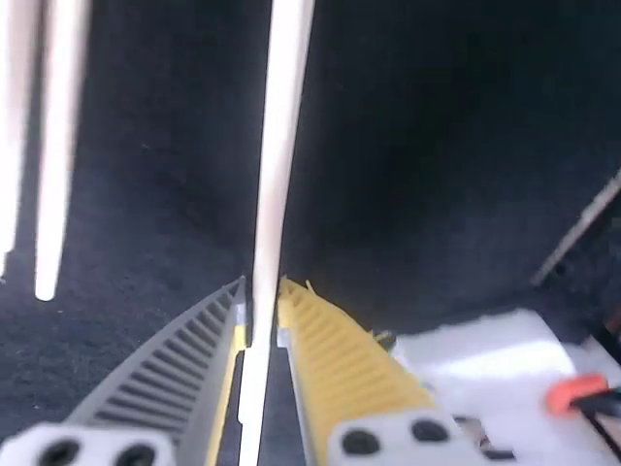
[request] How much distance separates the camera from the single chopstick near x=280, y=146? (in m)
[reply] Approximately 0.116m.
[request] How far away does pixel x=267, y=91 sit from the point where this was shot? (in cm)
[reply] Approximately 11.3cm.
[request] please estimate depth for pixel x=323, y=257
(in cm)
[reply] Approximately 15.0cm.
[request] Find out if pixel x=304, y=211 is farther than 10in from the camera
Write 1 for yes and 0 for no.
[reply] 0
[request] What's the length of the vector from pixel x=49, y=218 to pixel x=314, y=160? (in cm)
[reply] Approximately 8.0cm.
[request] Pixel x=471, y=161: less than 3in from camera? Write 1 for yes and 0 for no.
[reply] 0
